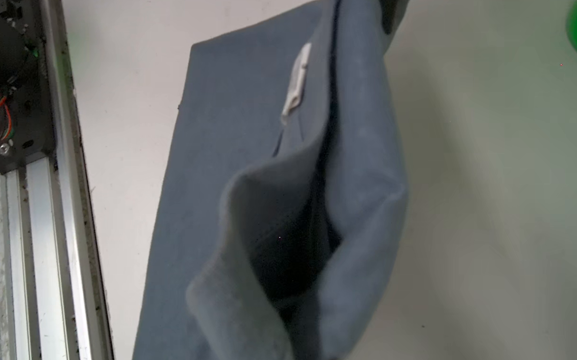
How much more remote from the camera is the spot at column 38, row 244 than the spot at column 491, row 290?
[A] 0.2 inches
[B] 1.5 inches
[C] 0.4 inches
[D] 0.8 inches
[B]
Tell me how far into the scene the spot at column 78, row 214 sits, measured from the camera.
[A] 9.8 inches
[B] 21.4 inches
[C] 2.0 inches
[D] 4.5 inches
[A]
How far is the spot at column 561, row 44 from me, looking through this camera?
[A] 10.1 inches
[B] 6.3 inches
[A]
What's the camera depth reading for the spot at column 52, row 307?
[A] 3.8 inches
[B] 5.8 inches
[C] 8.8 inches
[C]
